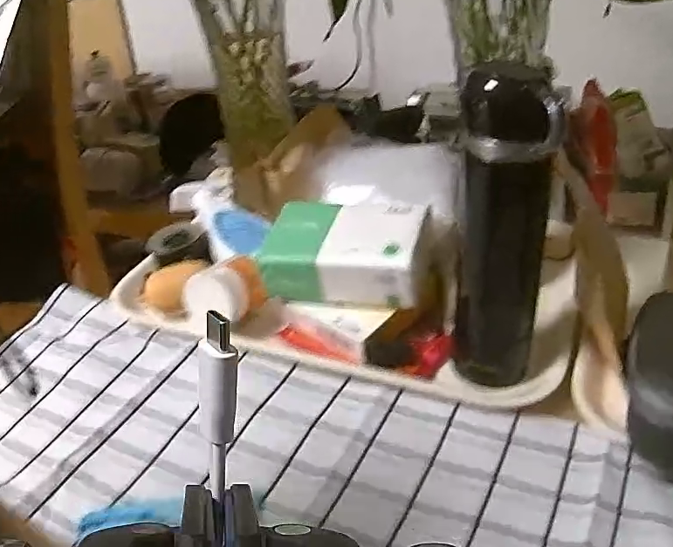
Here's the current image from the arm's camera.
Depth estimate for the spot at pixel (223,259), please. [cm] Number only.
62.8

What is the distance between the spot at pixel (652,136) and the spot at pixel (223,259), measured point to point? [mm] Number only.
594

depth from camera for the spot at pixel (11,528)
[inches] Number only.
8.5

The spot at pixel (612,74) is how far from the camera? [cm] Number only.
92.5

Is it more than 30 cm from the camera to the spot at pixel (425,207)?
yes

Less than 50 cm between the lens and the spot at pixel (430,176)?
no

